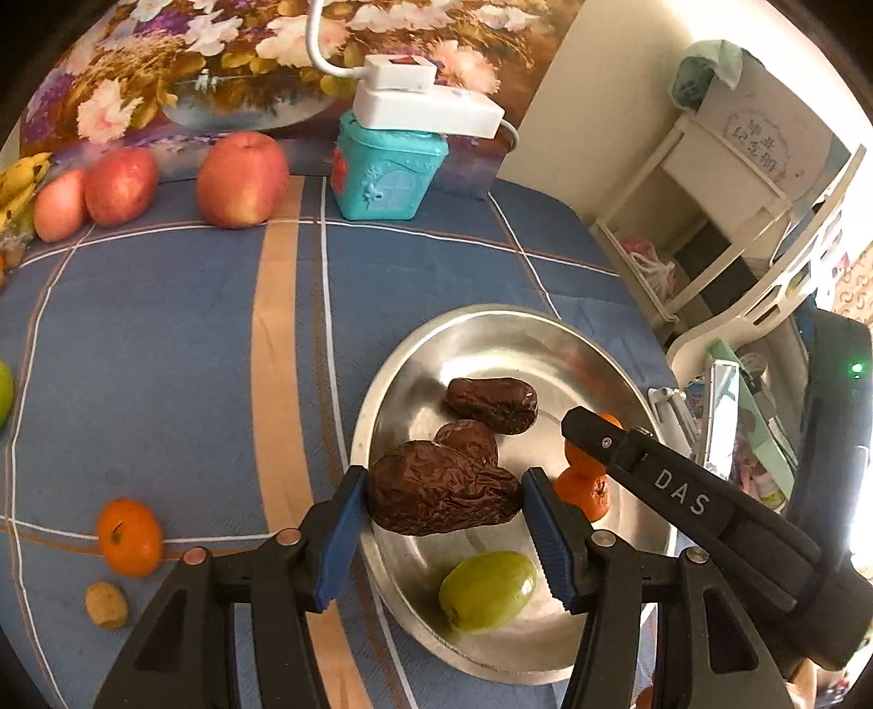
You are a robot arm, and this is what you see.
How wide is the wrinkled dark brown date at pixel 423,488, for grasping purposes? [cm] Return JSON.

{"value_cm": 3}

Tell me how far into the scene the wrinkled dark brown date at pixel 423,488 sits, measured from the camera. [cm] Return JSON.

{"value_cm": 10}

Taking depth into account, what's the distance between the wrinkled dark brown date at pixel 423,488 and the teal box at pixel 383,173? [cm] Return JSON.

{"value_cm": 22}

